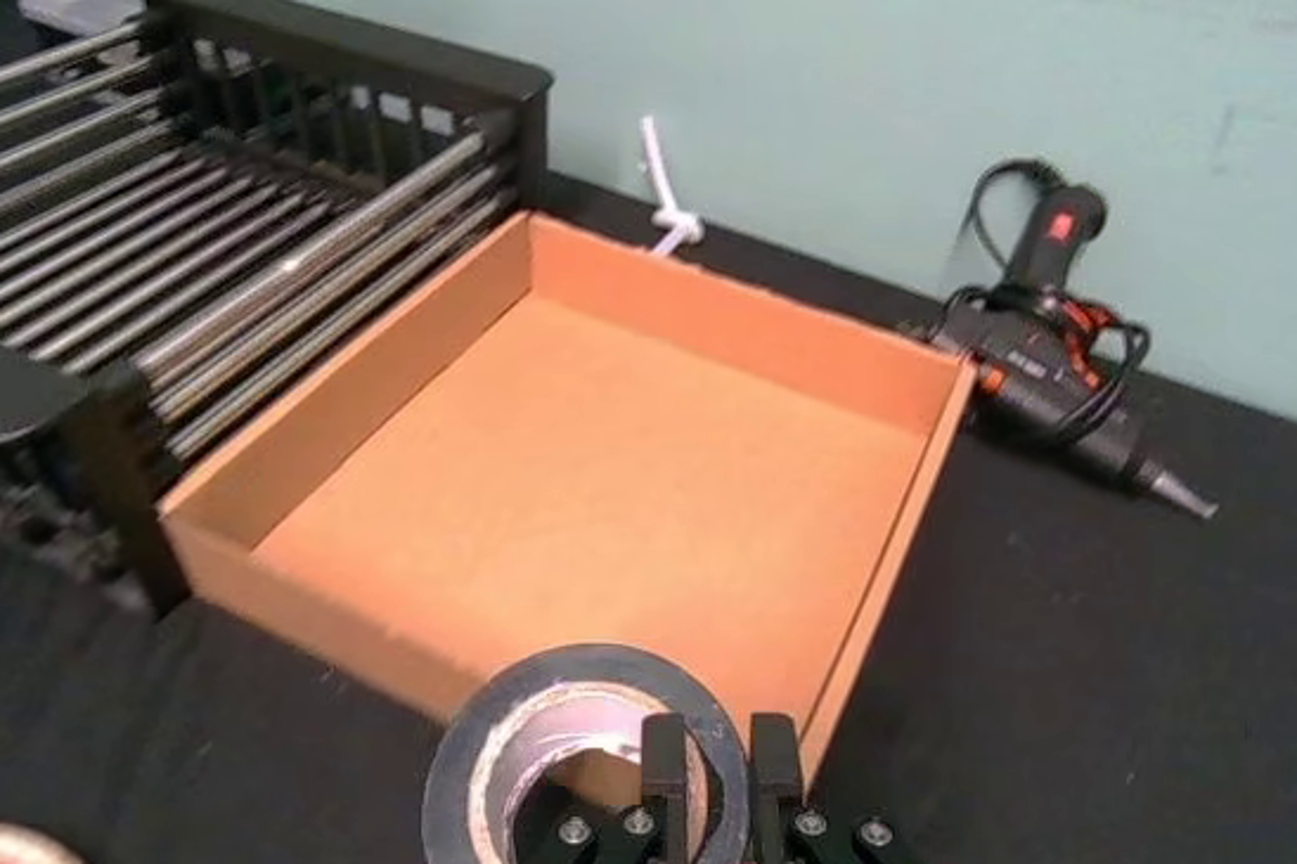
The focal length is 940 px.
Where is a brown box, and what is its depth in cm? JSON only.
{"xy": [592, 439], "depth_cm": 35.8}
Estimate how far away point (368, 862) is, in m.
0.239
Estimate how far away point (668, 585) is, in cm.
31.0
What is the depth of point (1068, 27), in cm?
36.4
